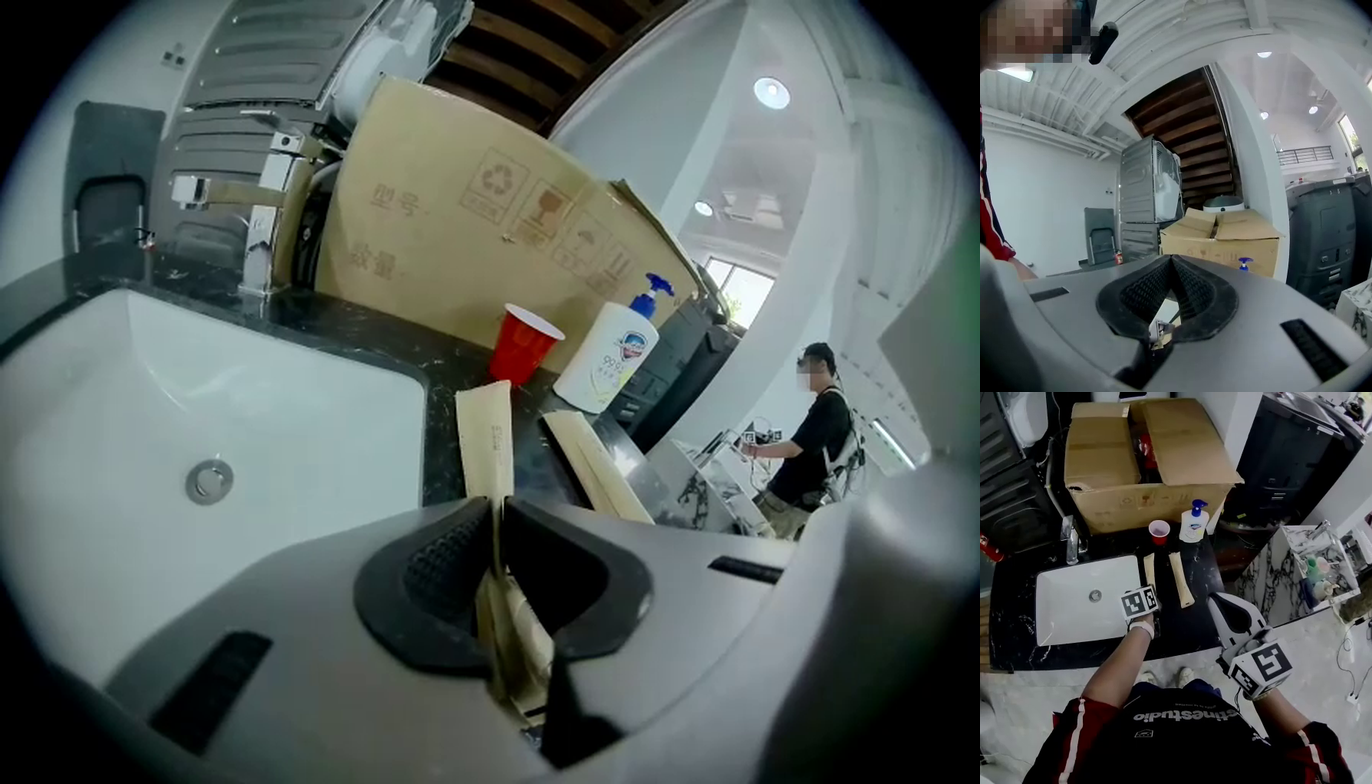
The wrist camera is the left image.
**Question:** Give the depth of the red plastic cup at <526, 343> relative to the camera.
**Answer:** Around 9.5 inches

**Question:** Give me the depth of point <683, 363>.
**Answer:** Around 34.7 inches

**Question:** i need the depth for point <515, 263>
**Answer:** Around 10.2 inches

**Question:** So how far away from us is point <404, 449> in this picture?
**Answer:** Around 5.7 inches

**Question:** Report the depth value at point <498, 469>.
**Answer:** Around 4.7 inches

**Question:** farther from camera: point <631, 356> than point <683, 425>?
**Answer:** Nope

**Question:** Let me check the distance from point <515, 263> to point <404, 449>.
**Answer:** Around 9.3 inches

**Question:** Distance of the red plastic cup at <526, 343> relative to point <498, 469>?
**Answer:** Around 6.1 inches

